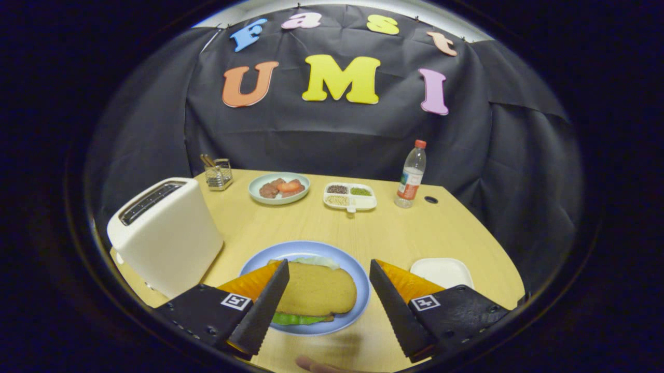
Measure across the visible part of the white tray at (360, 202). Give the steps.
Physical size ≈ 16.2 cm
Opposite edges: (323, 195), (376, 199)
Size in pixels = √((376 − 323)² + (199 − 195)²) = 53 px
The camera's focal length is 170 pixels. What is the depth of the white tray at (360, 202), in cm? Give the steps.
Depth = focal length × physical size / size in pixels = 170 × 16.2 / 53 = 52.0 cm
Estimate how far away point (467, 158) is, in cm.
71.1
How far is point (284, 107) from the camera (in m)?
0.66
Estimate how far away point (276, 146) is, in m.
0.73
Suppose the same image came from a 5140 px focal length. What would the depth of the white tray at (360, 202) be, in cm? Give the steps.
Depth = focal length × physical size / size in pixels = 5140 × 16.2 / 53 = 1571.1 cm
